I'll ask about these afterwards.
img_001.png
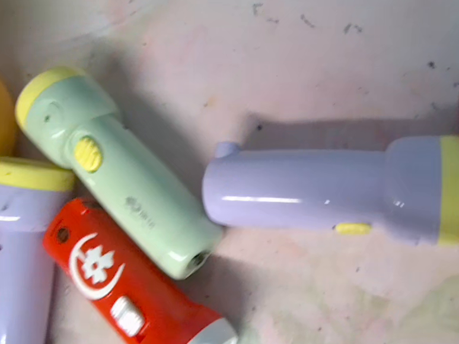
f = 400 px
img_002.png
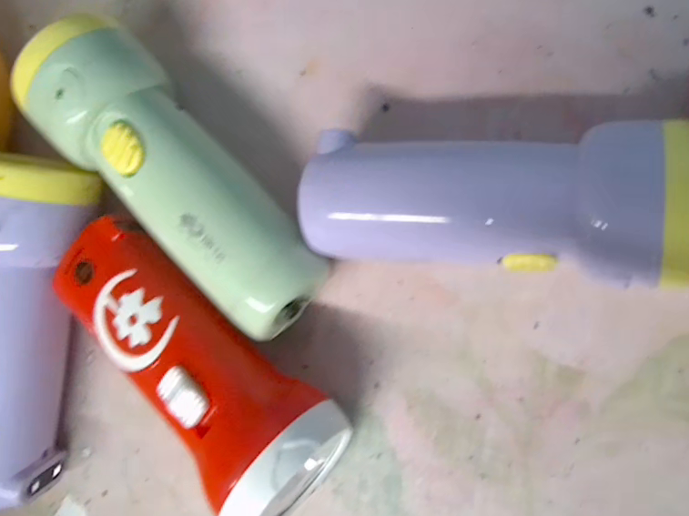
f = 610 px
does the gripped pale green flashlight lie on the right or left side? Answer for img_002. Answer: left
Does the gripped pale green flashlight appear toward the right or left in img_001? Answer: left
